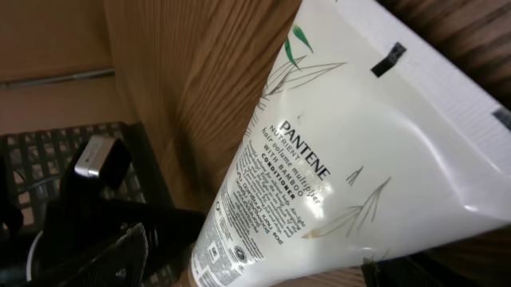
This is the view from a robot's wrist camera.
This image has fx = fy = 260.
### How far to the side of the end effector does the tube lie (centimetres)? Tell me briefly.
Approximately 3.0 centimeters right.

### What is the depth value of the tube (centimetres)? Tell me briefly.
Estimated at 6.7 centimeters.

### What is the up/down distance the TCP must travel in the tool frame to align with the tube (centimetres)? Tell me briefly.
Offset is 3.4 centimeters up.

